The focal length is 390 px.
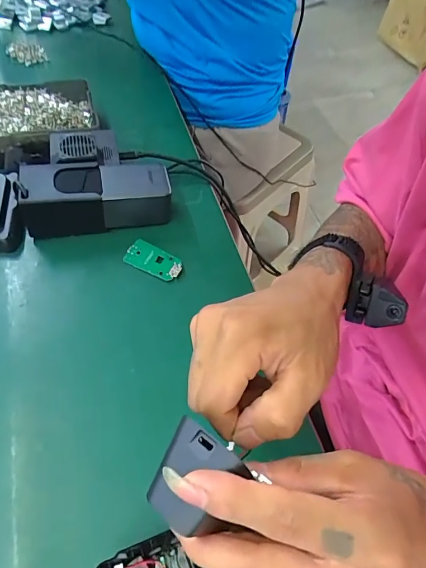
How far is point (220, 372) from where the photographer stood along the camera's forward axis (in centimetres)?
20.0

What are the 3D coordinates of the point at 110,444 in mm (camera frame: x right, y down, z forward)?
(-87, 137, 336)

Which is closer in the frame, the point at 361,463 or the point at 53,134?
the point at 361,463

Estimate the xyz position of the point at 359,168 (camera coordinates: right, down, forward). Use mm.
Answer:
(146, -115, 393)

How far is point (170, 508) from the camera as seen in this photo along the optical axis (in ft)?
0.562

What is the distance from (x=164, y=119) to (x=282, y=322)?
50.4 cm

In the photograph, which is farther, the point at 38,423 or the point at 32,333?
the point at 32,333

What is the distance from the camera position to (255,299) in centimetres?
22.8

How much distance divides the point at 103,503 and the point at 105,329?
15.1cm

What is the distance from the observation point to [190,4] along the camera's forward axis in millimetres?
672

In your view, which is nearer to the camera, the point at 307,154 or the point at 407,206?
the point at 407,206

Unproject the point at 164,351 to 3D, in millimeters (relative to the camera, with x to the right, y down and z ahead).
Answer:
(-47, 66, 381)

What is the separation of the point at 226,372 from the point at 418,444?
0.938 feet

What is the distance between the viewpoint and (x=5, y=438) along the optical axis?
0.325 meters

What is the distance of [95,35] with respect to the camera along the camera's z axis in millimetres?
708

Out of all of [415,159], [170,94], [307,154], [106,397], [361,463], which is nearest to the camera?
[361,463]

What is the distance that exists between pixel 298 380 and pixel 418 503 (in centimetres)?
7.7

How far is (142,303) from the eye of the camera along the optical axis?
407mm

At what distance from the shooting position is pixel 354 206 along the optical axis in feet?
1.308

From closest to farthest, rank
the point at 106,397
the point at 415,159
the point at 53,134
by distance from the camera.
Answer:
1. the point at 415,159
2. the point at 106,397
3. the point at 53,134

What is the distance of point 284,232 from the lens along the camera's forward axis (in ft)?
4.583

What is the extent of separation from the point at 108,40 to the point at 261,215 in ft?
1.504

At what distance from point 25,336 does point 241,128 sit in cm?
54.2
